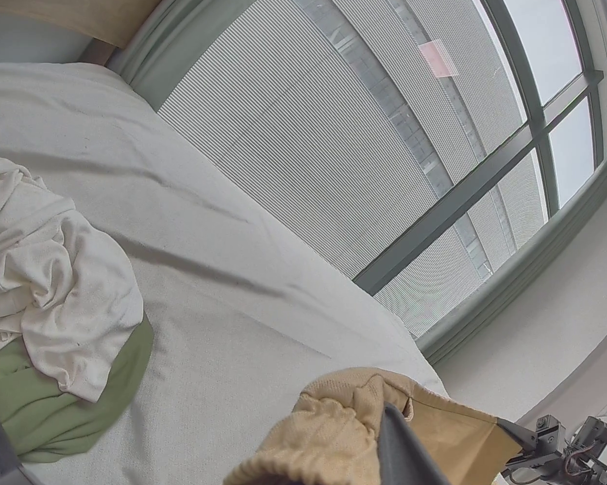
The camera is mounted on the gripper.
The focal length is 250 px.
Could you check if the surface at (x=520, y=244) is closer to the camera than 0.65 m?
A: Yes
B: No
B
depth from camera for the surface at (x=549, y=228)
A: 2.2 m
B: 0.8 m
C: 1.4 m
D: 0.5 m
C
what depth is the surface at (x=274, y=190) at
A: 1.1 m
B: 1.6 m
A
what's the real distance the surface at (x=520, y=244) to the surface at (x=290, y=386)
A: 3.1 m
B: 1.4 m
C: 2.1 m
C
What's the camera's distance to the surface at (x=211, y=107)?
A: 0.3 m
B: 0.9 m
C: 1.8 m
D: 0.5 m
B
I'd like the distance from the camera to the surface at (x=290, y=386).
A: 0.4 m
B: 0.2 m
A
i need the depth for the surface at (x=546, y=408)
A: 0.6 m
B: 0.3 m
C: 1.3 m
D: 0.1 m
C
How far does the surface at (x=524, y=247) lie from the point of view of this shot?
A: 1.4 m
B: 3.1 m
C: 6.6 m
A
